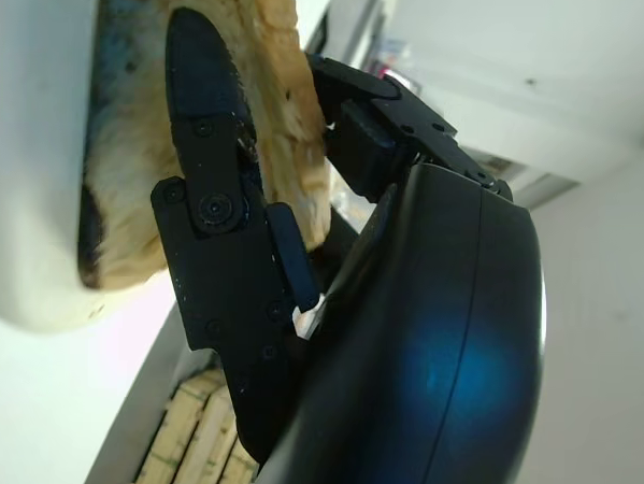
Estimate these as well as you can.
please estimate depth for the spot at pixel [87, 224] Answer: 103 mm.
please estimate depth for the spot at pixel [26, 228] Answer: 86 mm.
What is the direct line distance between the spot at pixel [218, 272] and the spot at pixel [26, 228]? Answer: 60 mm.
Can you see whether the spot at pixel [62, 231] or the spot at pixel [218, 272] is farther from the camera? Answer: The spot at pixel [62, 231].
